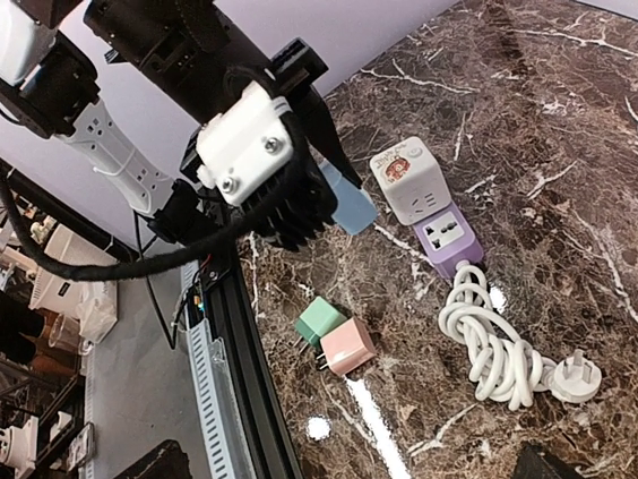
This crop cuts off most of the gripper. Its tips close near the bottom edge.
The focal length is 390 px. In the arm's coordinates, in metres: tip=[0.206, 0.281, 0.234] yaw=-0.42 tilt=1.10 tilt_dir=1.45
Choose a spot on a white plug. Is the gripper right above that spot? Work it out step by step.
White plug: at (577, 378)
Spot straight below the gripper: (499, 476)
Offset right in the picture ≈ 0.070 m
Offset up in the picture ≈ 0.056 m
Picture right, in the arm's axes = (cos(yaw), sin(yaw)) = (cos(-0.42), sin(-0.42)) = (0.913, -0.408)
Picture up, in the arm's axes = (-sin(yaw), cos(yaw)) = (0.408, 0.913)
Move = offset right · picture right + offset up · picture up = 0.070 · (0.913, -0.408) + 0.056 · (0.408, 0.913) = (0.087, 0.023) m
Target = tip + move = (0.206, 0.281) + (0.087, 0.023) = (0.293, 0.304) m
Distance to move = √(0.087² + 0.023²) = 0.090 m
Lined up (within 0.02 m)? 0.090 ≥ 0.02, so no
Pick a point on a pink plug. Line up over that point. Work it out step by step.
Pink plug: at (347, 348)
Spot straight below the gripper: (499, 476)
Offset right in the picture ≈ -0.122 m
Offset up in the picture ≈ 0.129 m
Picture right, in the arm's axes = (cos(yaw), sin(yaw)) = (cos(-0.42), sin(-0.42)) = (0.913, -0.408)
Picture up, in the arm's axes = (-sin(yaw), cos(yaw)) = (0.408, 0.913)
Move = offset right · picture right + offset up · picture up = -0.122 · (0.913, -0.408) + 0.129 · (0.408, 0.913) = (-0.059, 0.168) m
Target = tip + move = (0.206, 0.281) + (-0.059, 0.168) = (0.147, 0.449) m
Distance to move = √((-0.059)² + 0.168²) = 0.178 m
Already lined up (within 0.02 m)? 0.178 ≥ 0.02, so no
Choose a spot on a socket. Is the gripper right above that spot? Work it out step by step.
Socket: at (448, 240)
Spot straight below the gripper: (499, 476)
Offset right in the picture ≈ -0.011 m
Offset up in the picture ≈ 0.210 m
Picture right, in the arm's axes = (cos(yaw), sin(yaw)) = (cos(-0.42), sin(-0.42)) = (0.913, -0.408)
Picture up, in the arm's axes = (-sin(yaw), cos(yaw)) = (0.408, 0.913)
Move = offset right · picture right + offset up · picture up = -0.011 · (0.913, -0.408) + 0.210 · (0.408, 0.913) = (0.076, 0.196) m
Target = tip + move = (0.206, 0.281) + (0.076, 0.196) = (0.282, 0.477) m
Distance to move = √(0.076² + 0.196²) = 0.210 m
Lined up (within 0.02 m)? 0.210 ≥ 0.02, so no
